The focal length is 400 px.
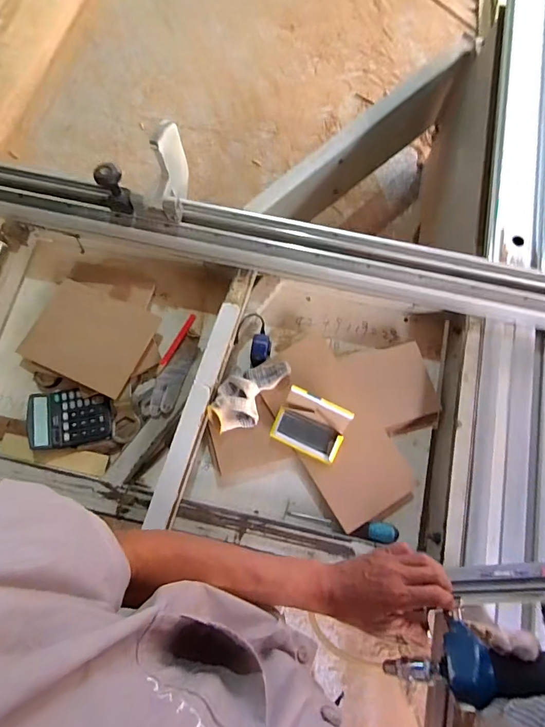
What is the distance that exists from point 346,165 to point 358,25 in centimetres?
129.9

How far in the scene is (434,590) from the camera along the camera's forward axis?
0.432m

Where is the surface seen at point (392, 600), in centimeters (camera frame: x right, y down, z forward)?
(13.0, 25.8, 43.8)

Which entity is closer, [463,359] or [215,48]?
[463,359]

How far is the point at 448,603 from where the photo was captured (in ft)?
1.437

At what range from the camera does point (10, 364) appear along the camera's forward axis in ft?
2.842

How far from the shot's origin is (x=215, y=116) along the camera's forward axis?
79.05 inches

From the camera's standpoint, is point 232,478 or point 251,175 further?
point 251,175

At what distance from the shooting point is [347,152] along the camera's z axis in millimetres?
1366

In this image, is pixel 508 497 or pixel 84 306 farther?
pixel 84 306

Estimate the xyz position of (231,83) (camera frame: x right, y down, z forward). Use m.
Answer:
(-0.207, -1.403, 2.014)

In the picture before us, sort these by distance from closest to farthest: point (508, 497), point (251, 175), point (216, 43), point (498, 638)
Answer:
point (498, 638), point (508, 497), point (251, 175), point (216, 43)

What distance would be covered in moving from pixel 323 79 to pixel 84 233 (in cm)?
178.6

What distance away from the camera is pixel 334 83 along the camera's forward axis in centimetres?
207.5

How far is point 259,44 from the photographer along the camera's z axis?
2079mm

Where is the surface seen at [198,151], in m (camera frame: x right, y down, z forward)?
(-0.355, -1.011, 1.924)

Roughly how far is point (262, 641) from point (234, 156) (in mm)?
1964

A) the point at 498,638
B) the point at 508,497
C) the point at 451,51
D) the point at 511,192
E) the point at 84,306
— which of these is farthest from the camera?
the point at 451,51

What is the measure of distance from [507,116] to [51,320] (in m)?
1.244

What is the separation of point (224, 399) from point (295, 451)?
0.564ft

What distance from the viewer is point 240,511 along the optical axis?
31.20 inches

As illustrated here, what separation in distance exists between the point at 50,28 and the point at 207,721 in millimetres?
2870

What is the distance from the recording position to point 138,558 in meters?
0.394
